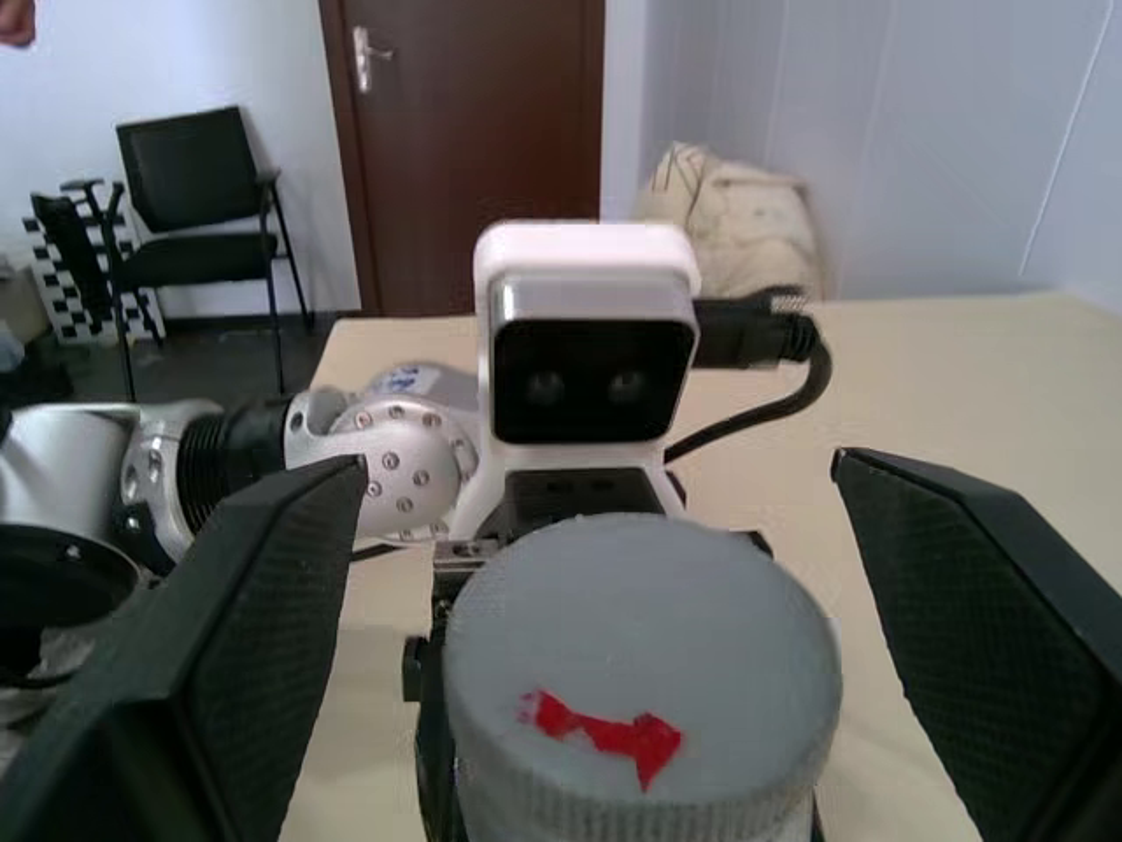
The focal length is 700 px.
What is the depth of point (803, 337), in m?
0.162
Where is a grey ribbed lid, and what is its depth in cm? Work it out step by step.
Pixel: (624, 614)
Edge pixels: (446, 677), (840, 677)
Size in the image = 840 − 446 = 394 px
Actual size ≈ 4.2 cm
Depth = focal length × actual size / size in the image = 700 × 4.2 / 394 = 7.5 cm
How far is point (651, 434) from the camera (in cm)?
16.1
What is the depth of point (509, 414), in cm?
15.0
